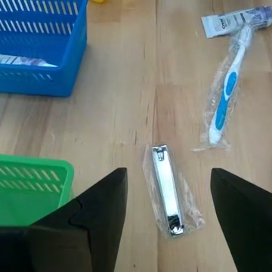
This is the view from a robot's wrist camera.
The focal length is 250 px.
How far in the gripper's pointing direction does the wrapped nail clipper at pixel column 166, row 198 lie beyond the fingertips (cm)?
around 8.0 centimetres
